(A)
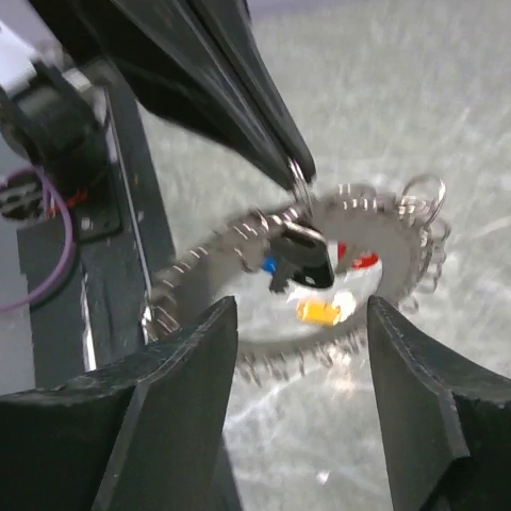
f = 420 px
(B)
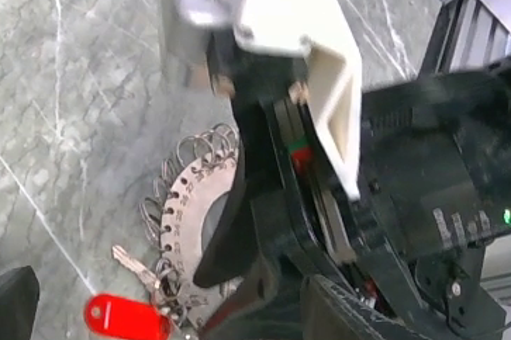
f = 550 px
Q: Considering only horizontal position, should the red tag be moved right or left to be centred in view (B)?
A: right
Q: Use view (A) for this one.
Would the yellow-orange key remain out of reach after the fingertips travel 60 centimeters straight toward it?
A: No
